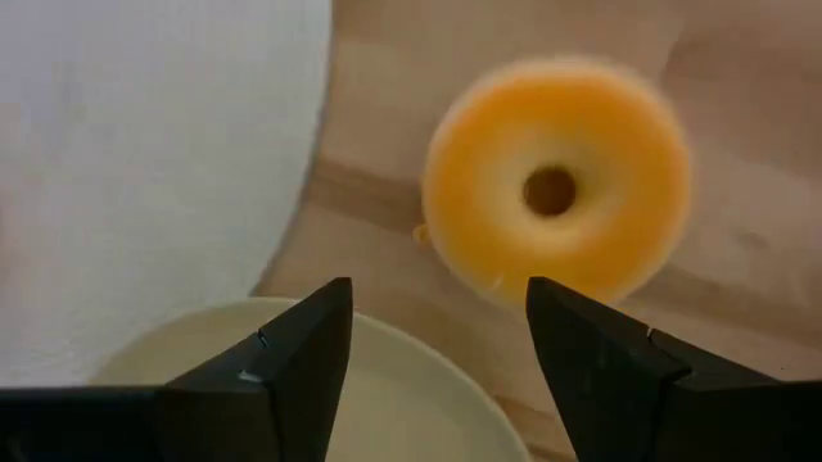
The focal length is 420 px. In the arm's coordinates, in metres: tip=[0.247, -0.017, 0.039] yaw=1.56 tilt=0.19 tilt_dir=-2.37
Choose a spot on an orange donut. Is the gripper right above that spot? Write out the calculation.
Orange donut: at (555, 186)
Spot straight below the gripper: (454, 259)
Gap right in the image ≈ 0.033 m
Gap up in the image ≈ 0.025 m
Image right, in the arm's axes = (cos(yaw), sin(yaw)) = (cos(1.56), sin(1.56)) = (0.011, 1.000)
Image up, in the arm's axes = (-sin(yaw), cos(yaw)) = (-1.000, 0.011)
Move = gap right × image right + gap up × image up = 0.033 × (0.011, 1.000) + 0.025 × (-1.000, 0.011) = (-0.025, 0.033) m
Goal = tip + move = (0.247, -0.017) + (-0.025, 0.033) = (0.222, 0.016) m
Length of the move = √((-0.025)² + 0.033²) = 0.041 m
Lined up (within 0.02 m)? 0.041 ≥ 0.02, so no
